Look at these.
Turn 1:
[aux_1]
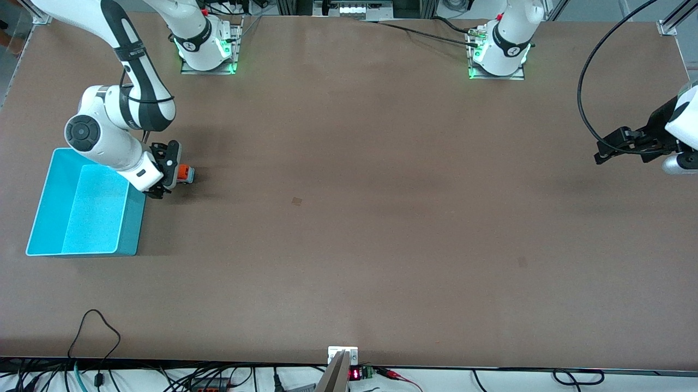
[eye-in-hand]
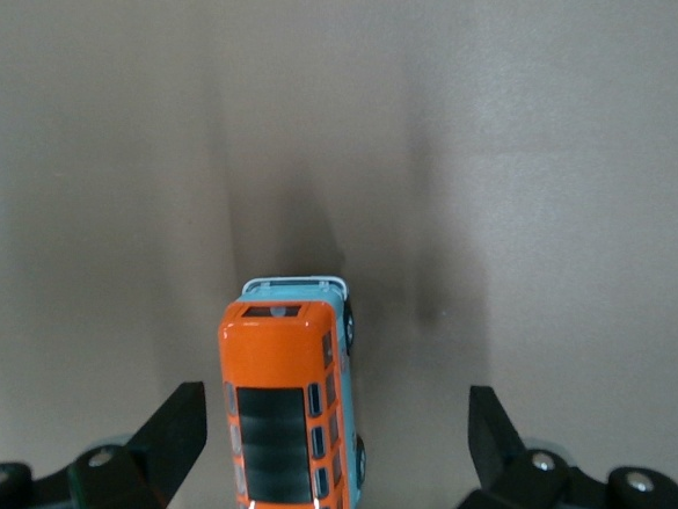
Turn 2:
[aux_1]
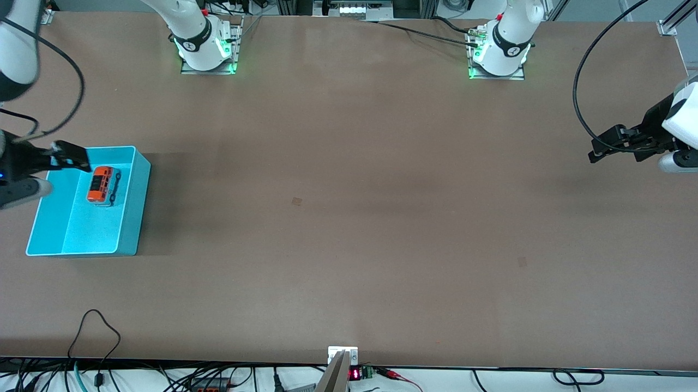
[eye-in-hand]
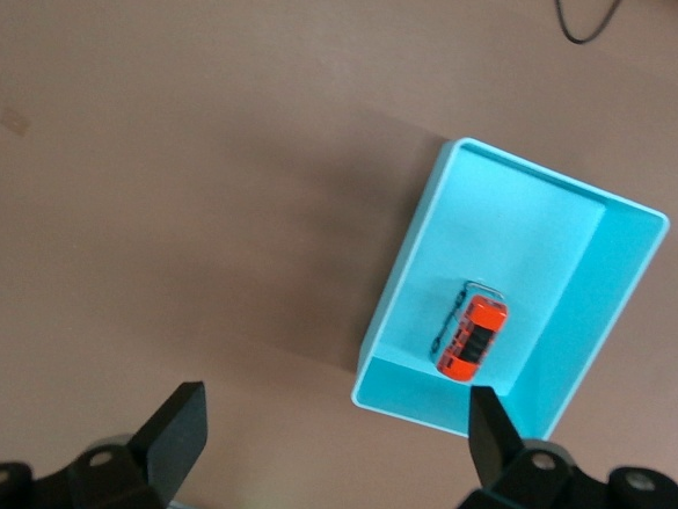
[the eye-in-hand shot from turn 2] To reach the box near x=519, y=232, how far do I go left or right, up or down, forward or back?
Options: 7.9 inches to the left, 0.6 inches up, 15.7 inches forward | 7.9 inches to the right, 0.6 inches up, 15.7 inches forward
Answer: 7.9 inches to the right, 0.6 inches up, 15.7 inches forward
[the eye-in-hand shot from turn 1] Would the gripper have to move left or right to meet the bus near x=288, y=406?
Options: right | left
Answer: left
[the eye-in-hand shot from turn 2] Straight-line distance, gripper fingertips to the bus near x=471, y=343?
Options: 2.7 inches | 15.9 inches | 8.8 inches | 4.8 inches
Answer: 15.9 inches
